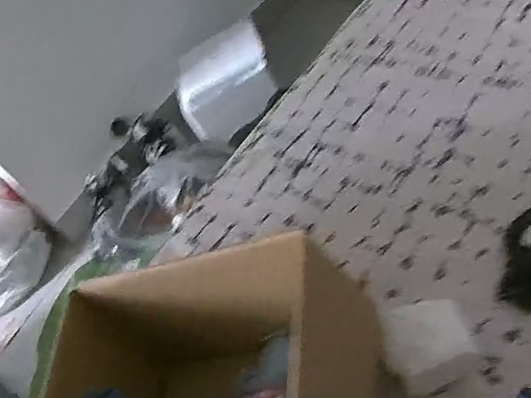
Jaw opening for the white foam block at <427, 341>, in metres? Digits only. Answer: 0.044
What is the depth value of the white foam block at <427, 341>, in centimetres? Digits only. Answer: 30.4
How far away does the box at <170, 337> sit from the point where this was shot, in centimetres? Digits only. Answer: 36.7
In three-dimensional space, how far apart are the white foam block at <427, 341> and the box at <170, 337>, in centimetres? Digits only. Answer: 15.6
